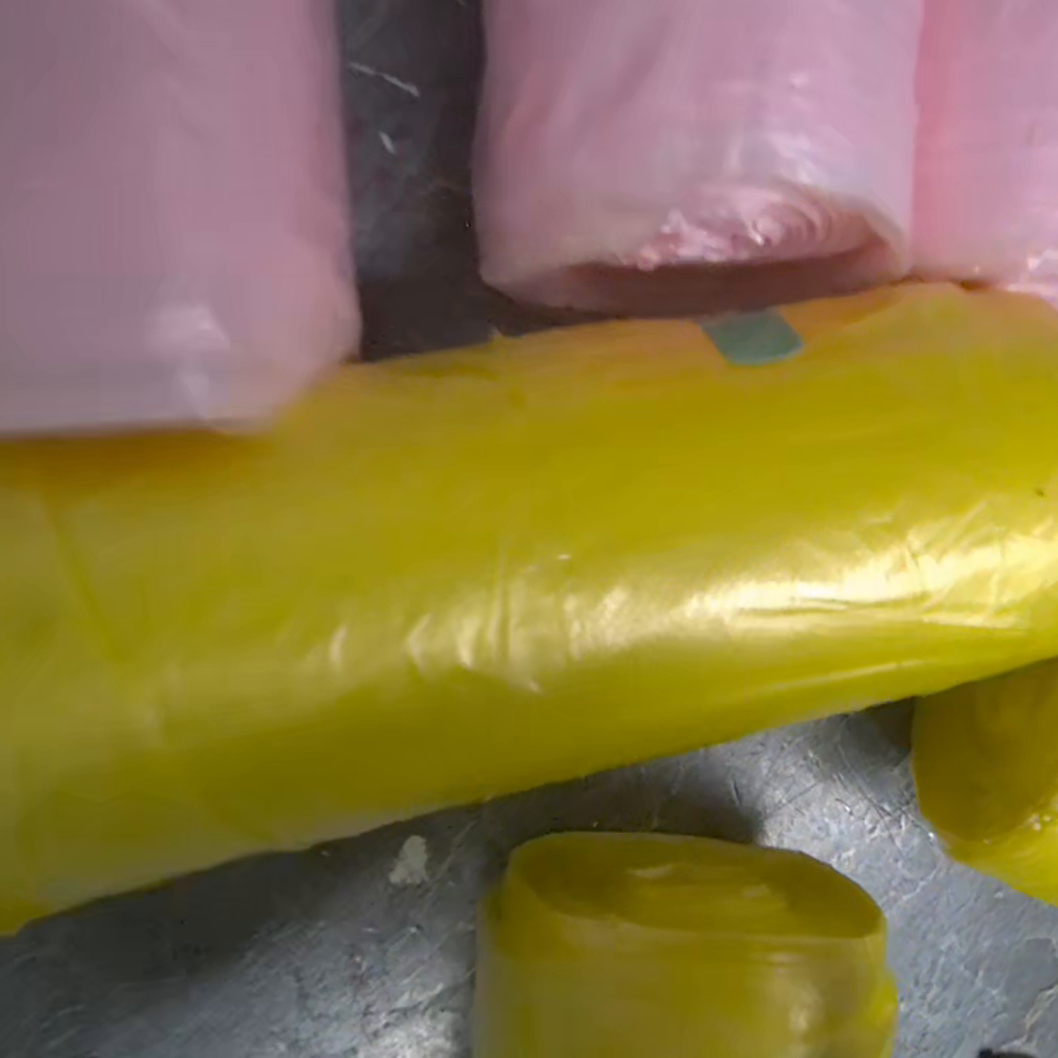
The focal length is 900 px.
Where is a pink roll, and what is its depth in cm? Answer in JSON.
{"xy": [699, 99], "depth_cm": 8.8}
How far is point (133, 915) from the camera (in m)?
0.122
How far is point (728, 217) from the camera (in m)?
0.094
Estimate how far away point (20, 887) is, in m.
0.081
